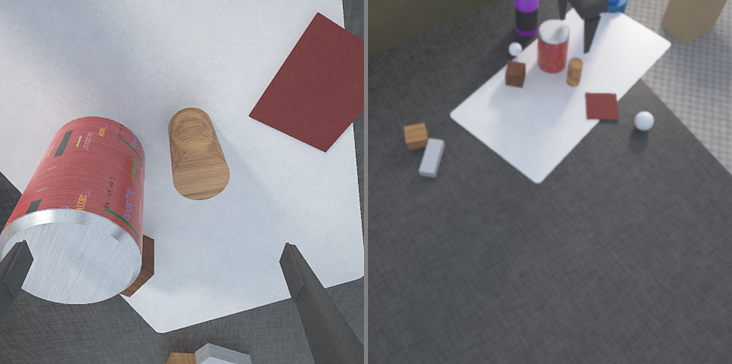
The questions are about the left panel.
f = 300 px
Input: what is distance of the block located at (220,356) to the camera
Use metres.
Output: Approx. 0.443 metres.
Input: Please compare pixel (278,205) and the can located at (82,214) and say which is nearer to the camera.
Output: The can located at (82,214).
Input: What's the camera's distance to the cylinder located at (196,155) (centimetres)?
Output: Approx. 17.3 centimetres.
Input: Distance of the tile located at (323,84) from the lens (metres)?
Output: Approx. 0.221 metres.
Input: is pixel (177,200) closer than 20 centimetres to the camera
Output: No.
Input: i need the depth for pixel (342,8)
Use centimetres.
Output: Approx. 19.5 centimetres.
